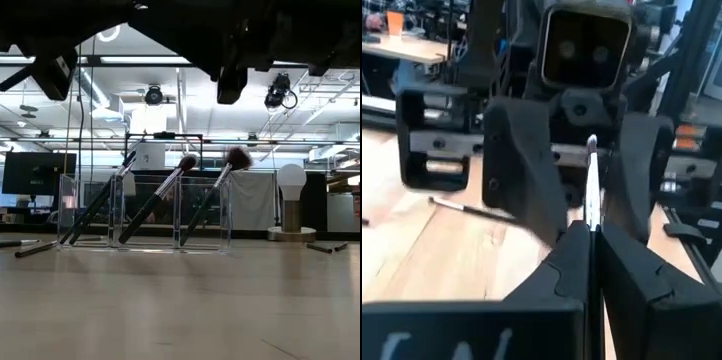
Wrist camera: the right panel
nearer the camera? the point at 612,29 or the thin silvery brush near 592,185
The thin silvery brush near 592,185
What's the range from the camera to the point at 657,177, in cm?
17.3 centimeters
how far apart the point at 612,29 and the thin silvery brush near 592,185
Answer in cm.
9.9 centimeters
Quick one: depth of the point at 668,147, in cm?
17.0 centimeters
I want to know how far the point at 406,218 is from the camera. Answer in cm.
38.9 centimeters
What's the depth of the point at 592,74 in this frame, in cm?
18.3 centimeters
